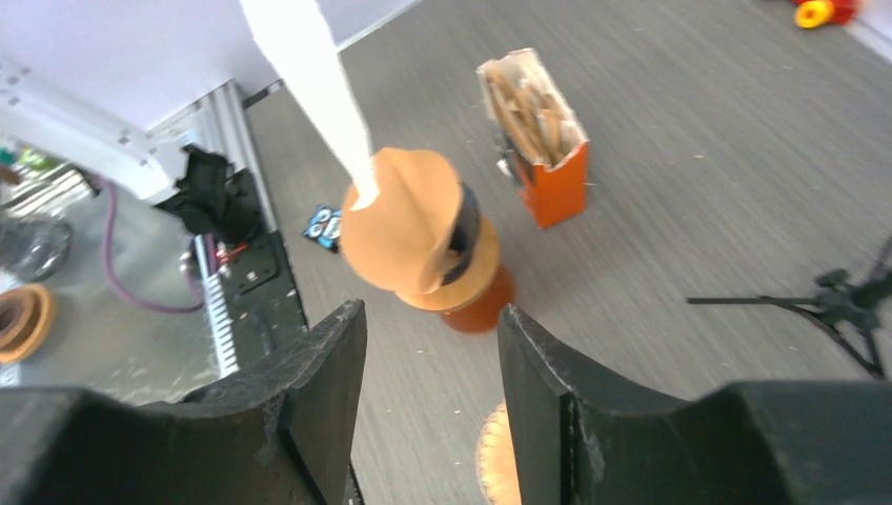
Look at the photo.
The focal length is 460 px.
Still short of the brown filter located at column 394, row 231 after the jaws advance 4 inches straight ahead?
Yes
